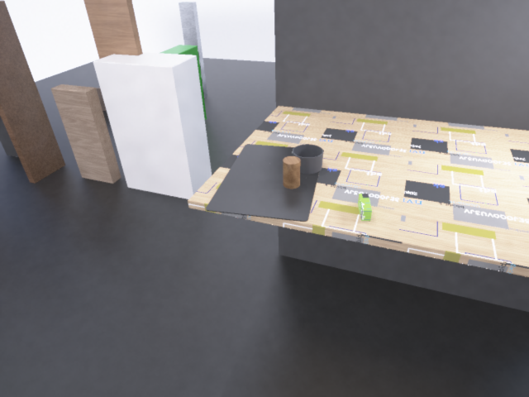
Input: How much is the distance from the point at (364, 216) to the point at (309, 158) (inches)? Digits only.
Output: 10.2
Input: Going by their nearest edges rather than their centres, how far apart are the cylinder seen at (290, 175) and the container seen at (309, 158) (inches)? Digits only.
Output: 1.7
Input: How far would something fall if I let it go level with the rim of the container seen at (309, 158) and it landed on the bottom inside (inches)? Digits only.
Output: 1.8
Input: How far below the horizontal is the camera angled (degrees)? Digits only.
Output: 34
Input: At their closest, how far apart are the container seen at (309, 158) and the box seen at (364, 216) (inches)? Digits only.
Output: 7.2
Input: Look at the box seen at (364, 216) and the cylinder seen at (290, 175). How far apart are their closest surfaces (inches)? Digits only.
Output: 6.7
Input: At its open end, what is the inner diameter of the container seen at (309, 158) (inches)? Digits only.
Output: 3.4
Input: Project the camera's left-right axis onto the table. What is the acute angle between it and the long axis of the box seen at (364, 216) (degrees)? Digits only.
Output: 85
